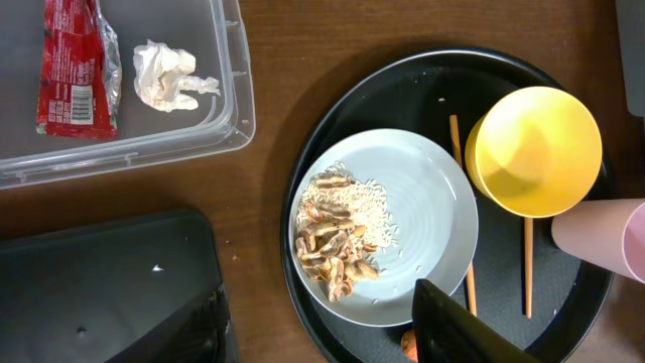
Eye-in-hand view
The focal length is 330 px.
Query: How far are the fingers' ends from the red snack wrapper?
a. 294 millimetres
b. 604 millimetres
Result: a
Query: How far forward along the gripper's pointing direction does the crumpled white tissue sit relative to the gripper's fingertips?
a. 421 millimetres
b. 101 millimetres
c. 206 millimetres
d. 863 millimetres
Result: c
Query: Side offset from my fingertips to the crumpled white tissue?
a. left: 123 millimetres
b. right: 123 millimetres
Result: a
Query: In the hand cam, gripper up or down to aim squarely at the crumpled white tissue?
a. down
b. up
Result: b
